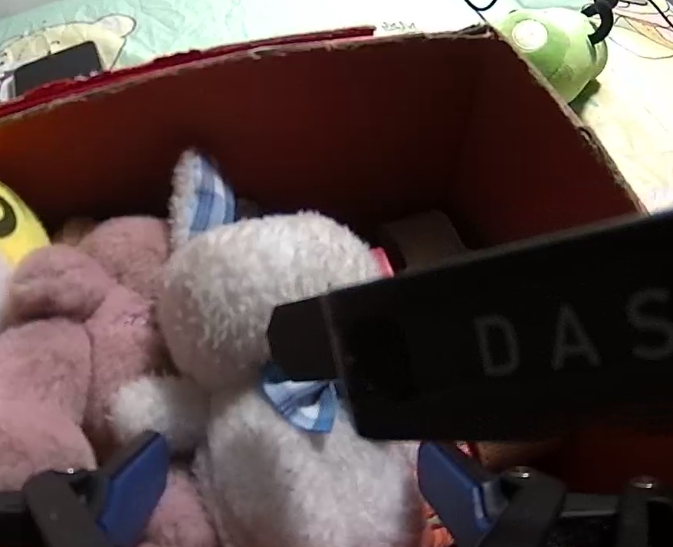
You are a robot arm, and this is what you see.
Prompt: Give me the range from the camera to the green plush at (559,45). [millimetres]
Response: ~330 millimetres

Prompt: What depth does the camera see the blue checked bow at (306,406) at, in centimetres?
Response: ~14.4 centimetres

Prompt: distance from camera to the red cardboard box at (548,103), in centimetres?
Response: ~18.8 centimetres

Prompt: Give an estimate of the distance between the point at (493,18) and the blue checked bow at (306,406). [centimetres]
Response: ~44.4 centimetres

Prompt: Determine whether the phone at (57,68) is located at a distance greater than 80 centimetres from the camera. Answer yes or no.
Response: no

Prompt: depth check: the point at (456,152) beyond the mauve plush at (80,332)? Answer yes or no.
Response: yes

